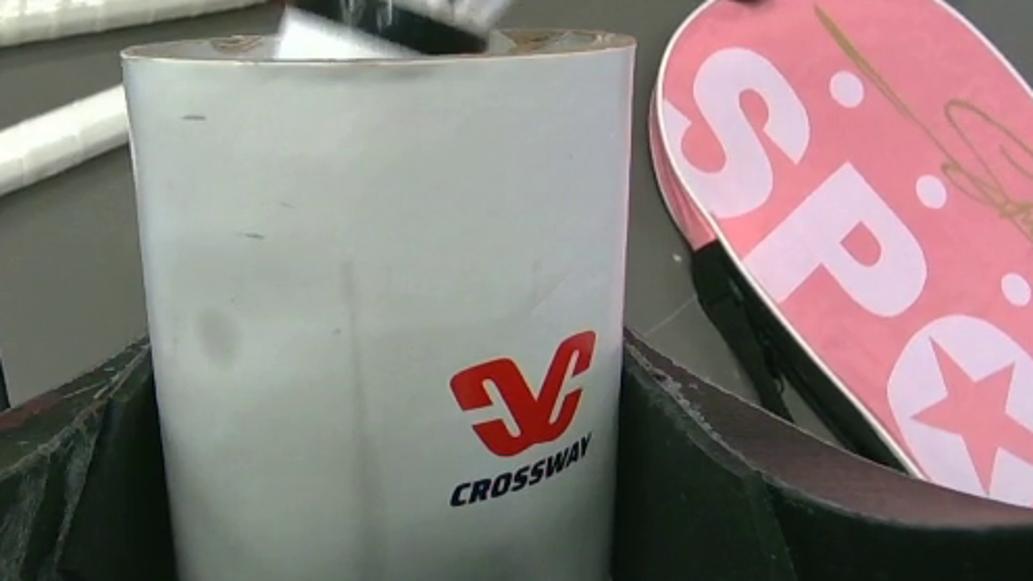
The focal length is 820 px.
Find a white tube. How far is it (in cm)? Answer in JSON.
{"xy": [384, 240], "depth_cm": 7.8}
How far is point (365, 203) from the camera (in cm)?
7.7
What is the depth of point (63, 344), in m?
0.345
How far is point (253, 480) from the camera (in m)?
0.088
